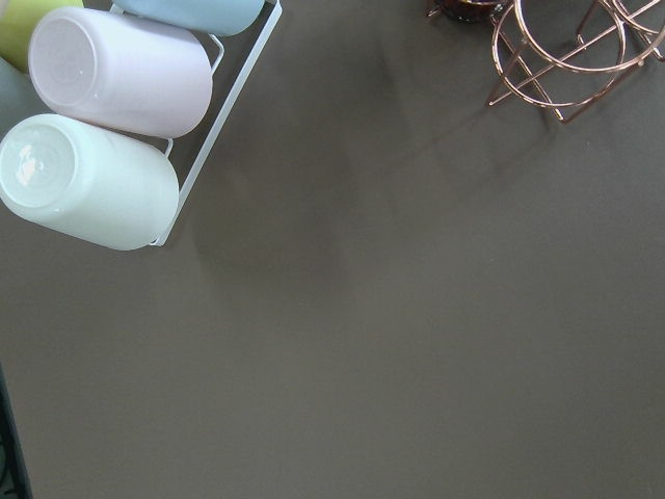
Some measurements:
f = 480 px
Q1. Find which of the point at 52,221 and the point at 324,212 lies farther from the camera.
A1. the point at 324,212

Q2. please estimate depth for the point at 313,85
Give it in inches.
A2. 15.9 inches

Q3. From this vantage point, how far off is the point at 214,110? Give it in inches.
A3. 16.1 inches

Q4. What distance is the point at 153,49 from the camera at? Give it in inches.
A4. 10.9 inches

Q5. distance from camera to the point at 330,452? Give it in inches.
A5. 15.4 inches

Q6. Report the depth value at the point at 346,312. Give it in inches.
A6. 15.5 inches

Q7. I need the actual distance from the point at 313,85 to the point at 214,110, not the on-screen one. Give it in inches.
A7. 3.4 inches

